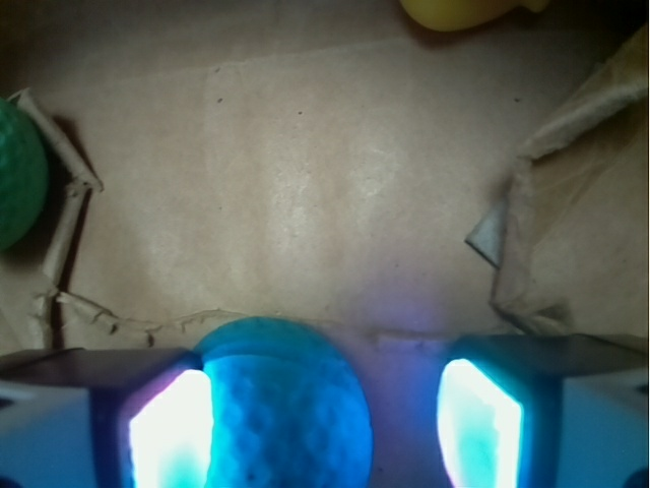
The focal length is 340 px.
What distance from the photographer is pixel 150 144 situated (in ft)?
0.268

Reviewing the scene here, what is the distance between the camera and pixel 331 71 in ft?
0.255

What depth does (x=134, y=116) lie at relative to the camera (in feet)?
0.268

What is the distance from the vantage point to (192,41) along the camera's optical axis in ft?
0.263

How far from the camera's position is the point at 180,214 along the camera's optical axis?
0.082 meters

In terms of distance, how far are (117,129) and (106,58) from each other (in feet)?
0.064

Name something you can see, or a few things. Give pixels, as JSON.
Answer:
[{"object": "blue ball", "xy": [285, 408]}]

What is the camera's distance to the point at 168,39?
0.264ft

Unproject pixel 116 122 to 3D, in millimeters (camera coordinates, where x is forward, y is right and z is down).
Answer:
(82, -49, -32)

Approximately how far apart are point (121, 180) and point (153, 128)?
15 mm

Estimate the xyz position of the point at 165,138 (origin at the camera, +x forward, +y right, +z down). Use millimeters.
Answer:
(82, -36, -27)

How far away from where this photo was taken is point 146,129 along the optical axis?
0.082 m

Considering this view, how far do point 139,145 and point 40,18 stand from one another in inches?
1.96

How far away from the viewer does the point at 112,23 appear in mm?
81
